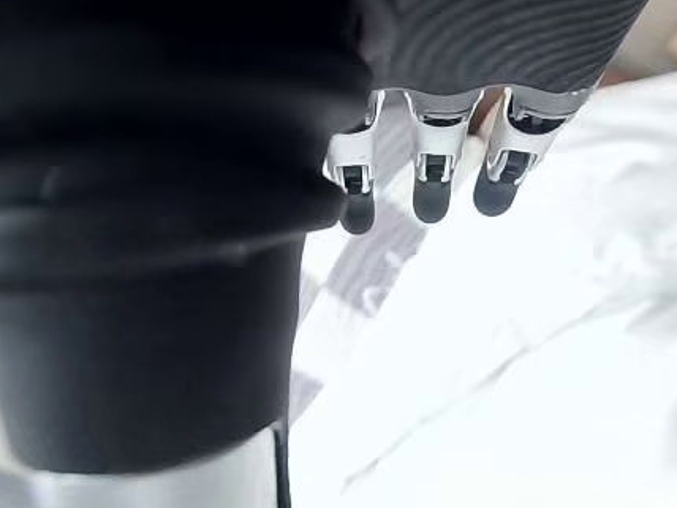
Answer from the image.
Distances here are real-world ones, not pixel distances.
Input: Compute the norm of the vector from the point at [184, 420] to the point at [208, 426]. Answer in a sentence.
Output: The Euclidean distance from the point at [184, 420] to the point at [208, 426] measures 3 mm.
Input: Is the point at [364, 204] at a shallower depth than the point at [141, 260]? Yes or no?
Output: no
Input: Give me the depth of the point at [13, 43]. Answer in a sentence.
Output: Along the camera's viewing axis, the point at [13, 43] is 47 mm out.
